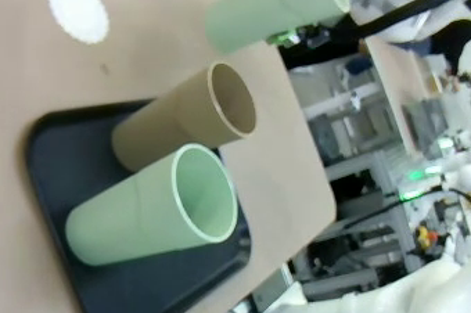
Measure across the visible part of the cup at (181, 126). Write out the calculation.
Real size ≈ 16.9 cm
Opposite edges: (119, 161), (247, 90)
Size in pixels = sqrt((247 - 119)^2 + (161 - 90)^2) = 146 px
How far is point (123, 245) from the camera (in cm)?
45.5
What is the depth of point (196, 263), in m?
0.654
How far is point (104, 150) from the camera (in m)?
0.574
